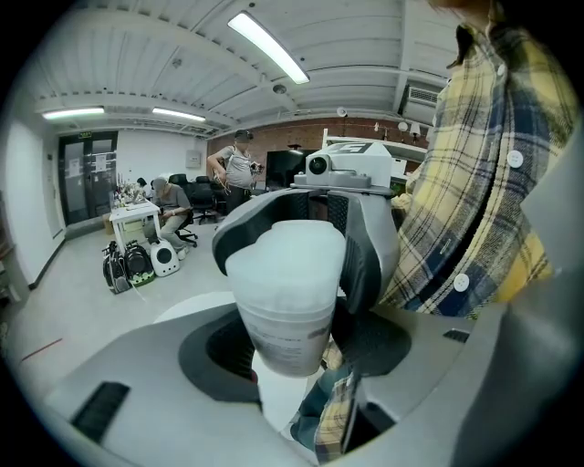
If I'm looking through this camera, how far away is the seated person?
~1.46 m
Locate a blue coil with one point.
No blue coil visible
